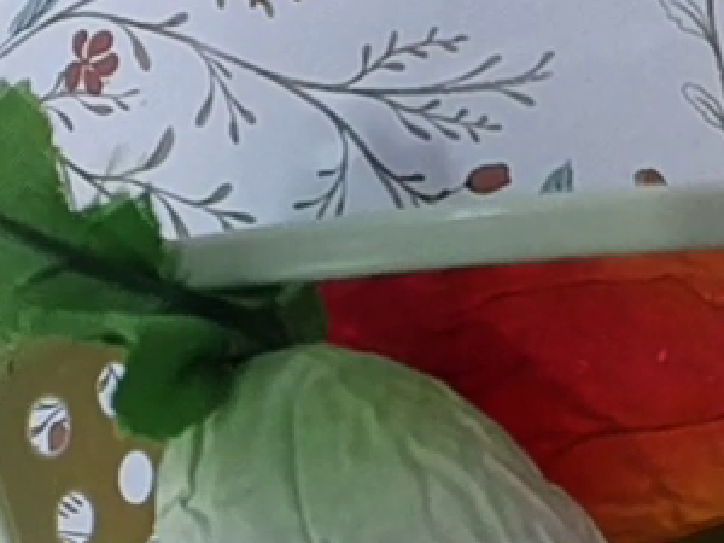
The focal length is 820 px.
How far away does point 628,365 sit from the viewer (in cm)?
10.4

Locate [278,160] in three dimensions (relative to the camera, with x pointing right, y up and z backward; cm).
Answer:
(-1.7, 2.3, -16.8)

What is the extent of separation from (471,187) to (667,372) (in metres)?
0.063

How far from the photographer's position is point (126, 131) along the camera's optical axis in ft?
0.586

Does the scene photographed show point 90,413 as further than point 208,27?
No

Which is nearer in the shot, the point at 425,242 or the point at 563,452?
the point at 425,242

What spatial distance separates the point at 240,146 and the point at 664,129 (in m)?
0.085

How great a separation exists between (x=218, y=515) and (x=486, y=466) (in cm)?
2.7

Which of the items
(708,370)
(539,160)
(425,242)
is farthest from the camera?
(539,160)

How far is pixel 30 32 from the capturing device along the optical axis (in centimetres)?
18.3

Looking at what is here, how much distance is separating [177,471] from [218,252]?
23mm

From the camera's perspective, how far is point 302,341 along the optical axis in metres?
0.092

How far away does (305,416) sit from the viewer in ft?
0.259

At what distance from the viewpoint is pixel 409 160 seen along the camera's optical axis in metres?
0.158

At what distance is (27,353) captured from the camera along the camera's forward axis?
103 millimetres

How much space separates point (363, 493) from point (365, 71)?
0.336 ft

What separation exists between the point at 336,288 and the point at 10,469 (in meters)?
0.052

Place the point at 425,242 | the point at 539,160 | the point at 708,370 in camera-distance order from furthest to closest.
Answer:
1. the point at 539,160
2. the point at 708,370
3. the point at 425,242

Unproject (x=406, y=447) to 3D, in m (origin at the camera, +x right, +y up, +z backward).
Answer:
(0.004, -0.017, -0.077)

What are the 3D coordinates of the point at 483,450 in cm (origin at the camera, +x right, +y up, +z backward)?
(1.2, -1.8, -7.9)

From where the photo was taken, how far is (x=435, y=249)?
7.4 cm

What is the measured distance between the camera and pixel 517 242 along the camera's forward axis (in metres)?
0.071
